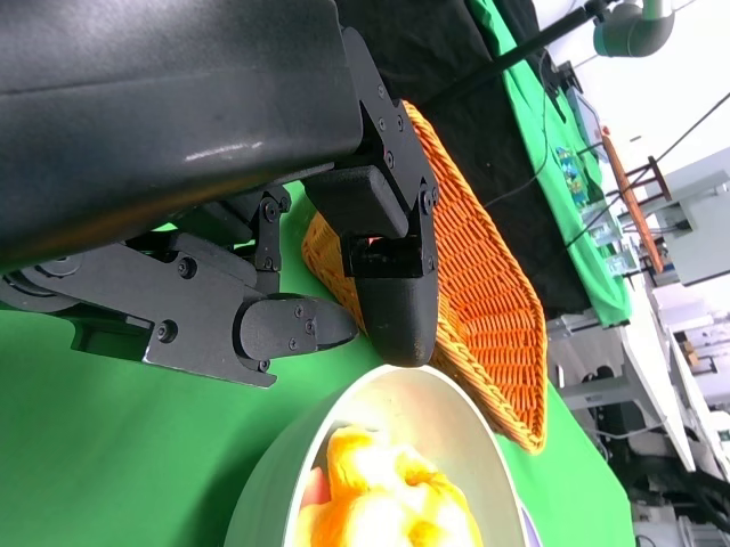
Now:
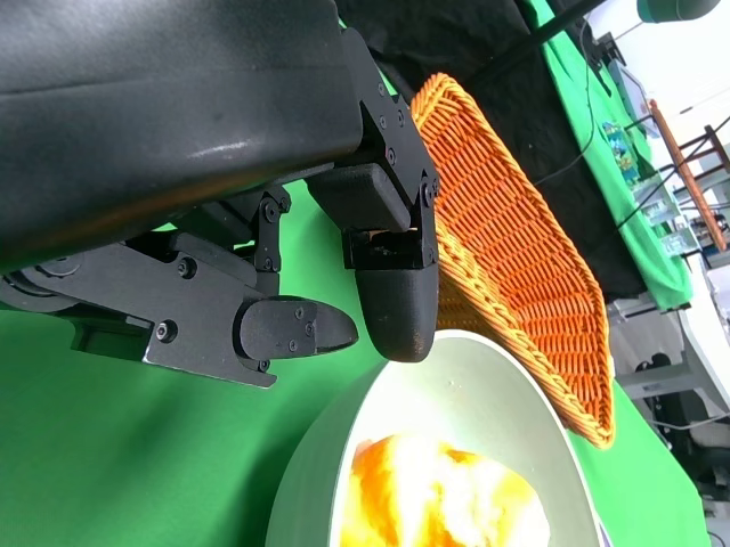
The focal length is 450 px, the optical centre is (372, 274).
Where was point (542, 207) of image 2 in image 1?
[490, 229]
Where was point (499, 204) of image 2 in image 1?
[451, 224]
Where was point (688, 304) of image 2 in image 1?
[627, 321]
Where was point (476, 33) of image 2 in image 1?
[441, 56]
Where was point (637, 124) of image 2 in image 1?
[590, 149]
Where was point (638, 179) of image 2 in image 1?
[586, 202]
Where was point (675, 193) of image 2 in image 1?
[619, 217]
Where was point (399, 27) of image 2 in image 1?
[369, 44]
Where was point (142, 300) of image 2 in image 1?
on the gripper
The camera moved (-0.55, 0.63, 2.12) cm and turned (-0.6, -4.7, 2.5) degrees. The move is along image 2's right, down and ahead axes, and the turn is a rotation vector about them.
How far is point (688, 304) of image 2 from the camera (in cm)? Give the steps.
In image 1: (627, 321)
Lens distortion: small
With the camera's turn undone = (627, 321) rotated by (0.6, 4.7, -2.5) degrees = (680, 306)
Parallax in x = 680 - 688 = -8 px, too small to triangulate
Depth ~ 95.0 cm
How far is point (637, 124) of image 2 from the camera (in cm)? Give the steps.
In image 1: (590, 149)
Lens distortion: small
With the camera's turn undone = (590, 149) rotated by (0.6, 4.7, -2.5) degrees = (632, 128)
Parallax in x = 632 - 637 = -5 px, too small to triangulate
Depth ~ 120.1 cm
